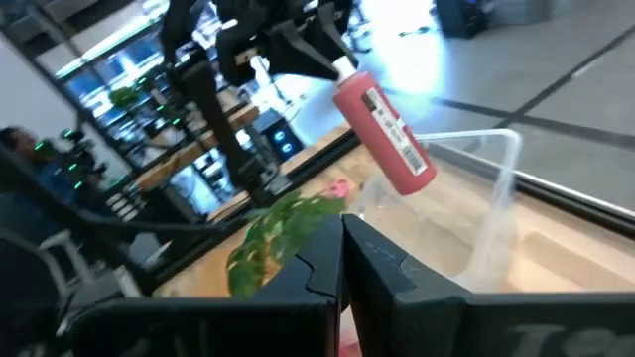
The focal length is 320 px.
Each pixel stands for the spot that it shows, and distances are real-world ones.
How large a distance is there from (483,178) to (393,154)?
34.3 cm

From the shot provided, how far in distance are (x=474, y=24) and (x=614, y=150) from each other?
7.595ft

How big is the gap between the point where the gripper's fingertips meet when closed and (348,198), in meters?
0.628

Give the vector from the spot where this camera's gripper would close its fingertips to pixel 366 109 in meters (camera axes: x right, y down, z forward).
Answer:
(0.041, -0.087, 0.220)

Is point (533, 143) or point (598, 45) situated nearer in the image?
point (533, 143)

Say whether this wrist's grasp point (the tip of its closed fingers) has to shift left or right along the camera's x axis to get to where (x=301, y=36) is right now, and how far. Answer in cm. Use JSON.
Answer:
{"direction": "left", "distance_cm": 2.7}

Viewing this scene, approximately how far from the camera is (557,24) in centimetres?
275.0

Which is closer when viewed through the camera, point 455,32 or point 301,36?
point 301,36

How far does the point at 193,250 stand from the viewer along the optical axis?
85.0 centimetres

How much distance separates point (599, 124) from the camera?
1.697 m

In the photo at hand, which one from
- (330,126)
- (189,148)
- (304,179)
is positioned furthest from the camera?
(330,126)

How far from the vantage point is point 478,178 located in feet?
1.948

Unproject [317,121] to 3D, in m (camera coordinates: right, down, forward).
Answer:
(0.025, -0.598, 3.521)

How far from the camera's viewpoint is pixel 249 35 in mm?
322

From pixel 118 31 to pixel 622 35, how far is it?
549.2 cm

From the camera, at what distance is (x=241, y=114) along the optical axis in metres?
1.766

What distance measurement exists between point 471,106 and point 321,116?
5.359ft

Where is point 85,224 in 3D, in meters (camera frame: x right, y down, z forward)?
(-0.510, 0.108, 0.706)

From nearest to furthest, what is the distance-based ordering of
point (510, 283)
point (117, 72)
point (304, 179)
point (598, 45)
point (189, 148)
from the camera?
1. point (510, 283)
2. point (304, 179)
3. point (189, 148)
4. point (598, 45)
5. point (117, 72)

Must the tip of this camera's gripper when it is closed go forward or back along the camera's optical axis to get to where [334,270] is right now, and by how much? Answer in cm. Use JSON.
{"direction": "back", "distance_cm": 4.2}

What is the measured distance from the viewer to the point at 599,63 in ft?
6.836

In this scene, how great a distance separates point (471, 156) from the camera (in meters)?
0.471

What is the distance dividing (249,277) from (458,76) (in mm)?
2988

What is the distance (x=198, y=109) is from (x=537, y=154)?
1813 mm

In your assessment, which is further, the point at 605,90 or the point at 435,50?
the point at 435,50

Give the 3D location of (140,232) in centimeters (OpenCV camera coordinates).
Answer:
(-41.7, 13.4, 76.0)

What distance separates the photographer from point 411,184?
338mm
